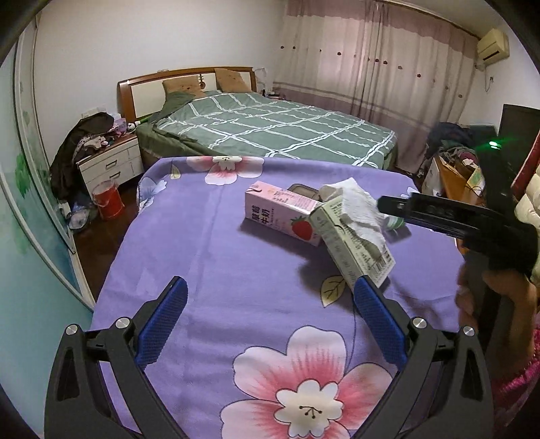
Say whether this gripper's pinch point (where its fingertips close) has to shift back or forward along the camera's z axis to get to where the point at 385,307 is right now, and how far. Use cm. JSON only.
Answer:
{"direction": "back", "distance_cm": 5.3}

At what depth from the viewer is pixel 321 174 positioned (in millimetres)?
430

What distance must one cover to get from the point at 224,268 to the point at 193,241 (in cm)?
6.6

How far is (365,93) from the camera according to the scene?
7.415ft

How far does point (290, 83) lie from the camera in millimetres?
2803

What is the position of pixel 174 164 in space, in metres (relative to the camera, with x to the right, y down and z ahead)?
(-0.207, -0.129, 0.417)

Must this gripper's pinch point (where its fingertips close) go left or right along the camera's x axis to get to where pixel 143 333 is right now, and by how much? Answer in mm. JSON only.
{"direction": "left", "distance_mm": 48}

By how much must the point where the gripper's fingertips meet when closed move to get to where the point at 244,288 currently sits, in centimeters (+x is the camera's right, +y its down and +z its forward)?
(-2.6, 4.0, 9.9)

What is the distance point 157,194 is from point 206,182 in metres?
0.10

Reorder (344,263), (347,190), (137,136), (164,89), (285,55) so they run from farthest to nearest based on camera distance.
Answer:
(285,55) → (164,89) → (137,136) → (347,190) → (344,263)

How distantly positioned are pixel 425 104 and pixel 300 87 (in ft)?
6.27

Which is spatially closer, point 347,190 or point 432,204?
point 432,204

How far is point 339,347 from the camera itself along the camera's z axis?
0.583 ft

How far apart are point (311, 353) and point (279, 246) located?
0.486 ft

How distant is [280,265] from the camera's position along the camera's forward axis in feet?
0.85

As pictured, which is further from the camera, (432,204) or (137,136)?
(137,136)

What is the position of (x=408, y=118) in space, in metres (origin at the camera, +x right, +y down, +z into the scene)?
(1.882, -1.393, 2.057)

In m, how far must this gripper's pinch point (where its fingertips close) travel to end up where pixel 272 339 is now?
0.10

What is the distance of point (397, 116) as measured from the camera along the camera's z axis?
7.048 ft

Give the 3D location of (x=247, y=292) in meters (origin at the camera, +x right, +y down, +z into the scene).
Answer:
(-0.023, 0.079, 0.226)

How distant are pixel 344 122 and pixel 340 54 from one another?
1600 mm

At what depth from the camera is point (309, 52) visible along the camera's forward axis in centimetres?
233.7

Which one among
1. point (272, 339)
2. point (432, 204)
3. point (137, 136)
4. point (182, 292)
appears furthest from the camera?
point (137, 136)

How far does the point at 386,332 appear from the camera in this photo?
0.07 metres

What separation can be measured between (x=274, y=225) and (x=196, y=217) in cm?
12.5

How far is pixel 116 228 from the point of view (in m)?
1.26

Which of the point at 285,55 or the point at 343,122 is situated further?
the point at 285,55
